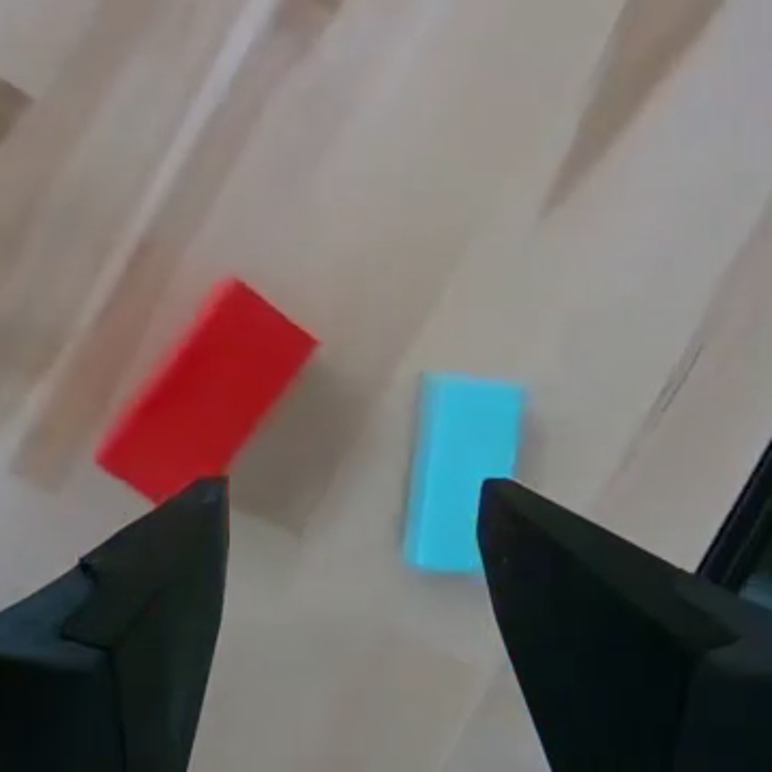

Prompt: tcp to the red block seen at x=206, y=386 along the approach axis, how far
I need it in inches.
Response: roughly 3.0in

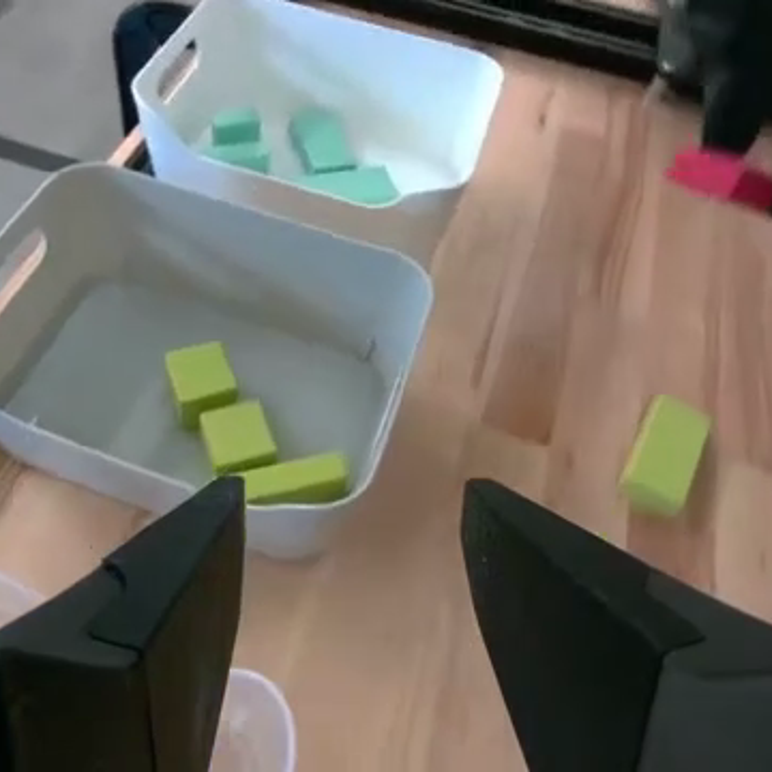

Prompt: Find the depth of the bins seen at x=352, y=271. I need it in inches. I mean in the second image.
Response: roughly 13.5in

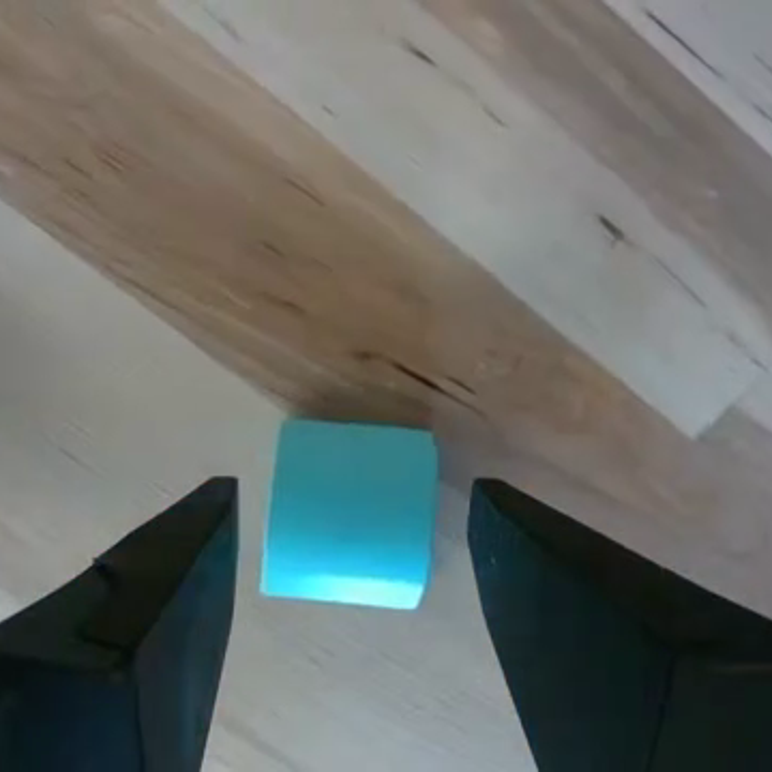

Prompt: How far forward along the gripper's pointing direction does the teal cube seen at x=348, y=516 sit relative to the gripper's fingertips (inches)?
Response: roughly 0.4in

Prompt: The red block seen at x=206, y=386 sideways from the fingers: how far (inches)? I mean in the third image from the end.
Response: left: 1.4in

